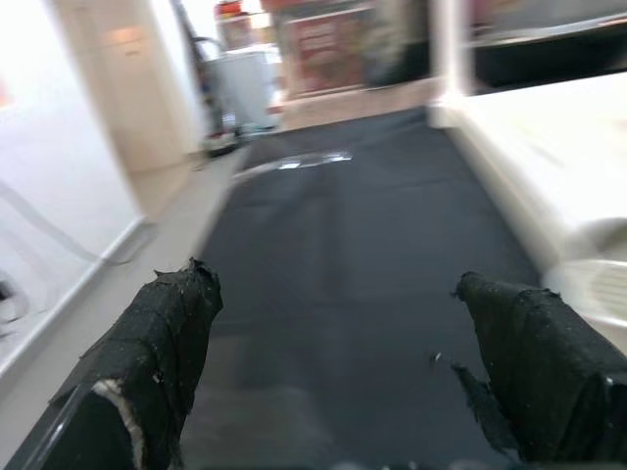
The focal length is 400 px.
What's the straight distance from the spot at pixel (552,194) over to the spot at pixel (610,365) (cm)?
33.1

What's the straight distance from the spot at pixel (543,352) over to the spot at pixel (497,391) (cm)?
2.0

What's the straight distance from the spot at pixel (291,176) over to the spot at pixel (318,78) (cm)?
66.3

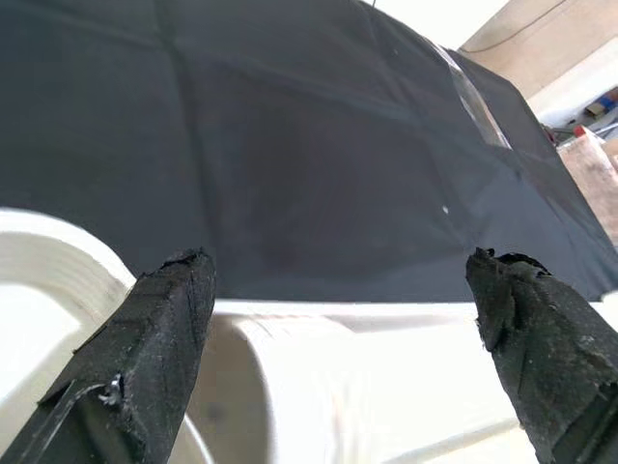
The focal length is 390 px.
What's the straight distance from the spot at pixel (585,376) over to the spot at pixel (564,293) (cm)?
1.9

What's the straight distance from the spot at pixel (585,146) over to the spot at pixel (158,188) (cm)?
103.0

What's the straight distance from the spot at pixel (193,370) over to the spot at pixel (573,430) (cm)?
7.4

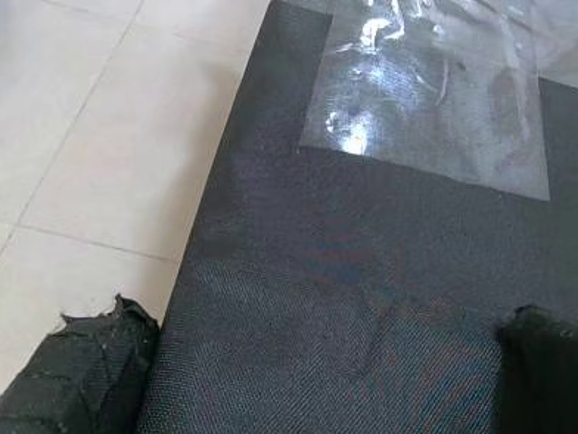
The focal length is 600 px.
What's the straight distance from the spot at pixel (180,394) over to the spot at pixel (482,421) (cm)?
5.0

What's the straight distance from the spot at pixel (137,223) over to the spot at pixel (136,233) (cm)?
1.7

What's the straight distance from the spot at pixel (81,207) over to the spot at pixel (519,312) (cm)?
86.9

